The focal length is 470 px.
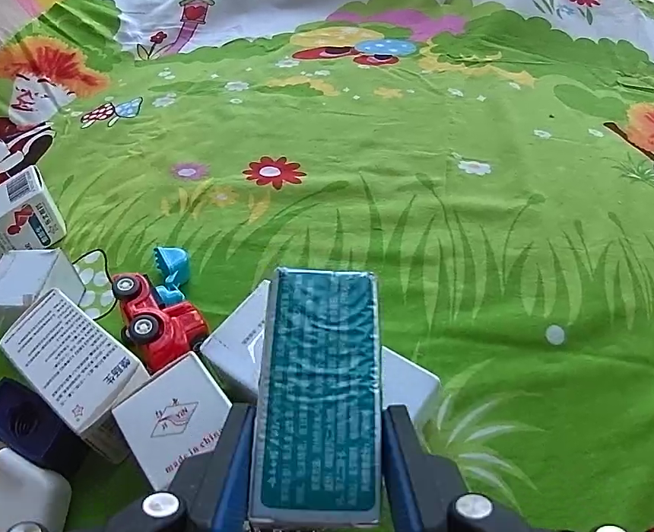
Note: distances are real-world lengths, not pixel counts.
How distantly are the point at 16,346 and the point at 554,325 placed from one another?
0.820 ft

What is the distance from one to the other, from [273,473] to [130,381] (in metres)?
0.089

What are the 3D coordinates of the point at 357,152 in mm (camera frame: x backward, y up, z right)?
(-299, 74, 20)

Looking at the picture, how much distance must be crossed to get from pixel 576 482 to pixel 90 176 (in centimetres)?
35.1

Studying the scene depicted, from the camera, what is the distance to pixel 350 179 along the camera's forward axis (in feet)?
0.923

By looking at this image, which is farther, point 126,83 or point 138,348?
point 126,83

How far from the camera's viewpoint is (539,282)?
22.5cm

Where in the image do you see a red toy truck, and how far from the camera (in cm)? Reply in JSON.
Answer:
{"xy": [161, 320], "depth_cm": 18.7}

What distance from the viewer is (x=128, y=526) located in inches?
2.62

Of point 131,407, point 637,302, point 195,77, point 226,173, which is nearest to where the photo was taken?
point 131,407

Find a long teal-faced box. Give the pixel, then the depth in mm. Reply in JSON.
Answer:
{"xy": [317, 400], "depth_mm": 110}

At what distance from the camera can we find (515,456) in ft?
0.566

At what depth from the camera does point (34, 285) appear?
0.201 m

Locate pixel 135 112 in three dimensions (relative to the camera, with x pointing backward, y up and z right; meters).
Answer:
(-0.357, 0.131, -0.160)

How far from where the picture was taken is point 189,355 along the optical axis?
167mm

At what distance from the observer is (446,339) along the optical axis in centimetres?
20.9

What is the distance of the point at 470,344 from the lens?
0.677 feet

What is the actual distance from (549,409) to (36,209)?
299 millimetres

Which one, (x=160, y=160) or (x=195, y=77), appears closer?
(x=160, y=160)
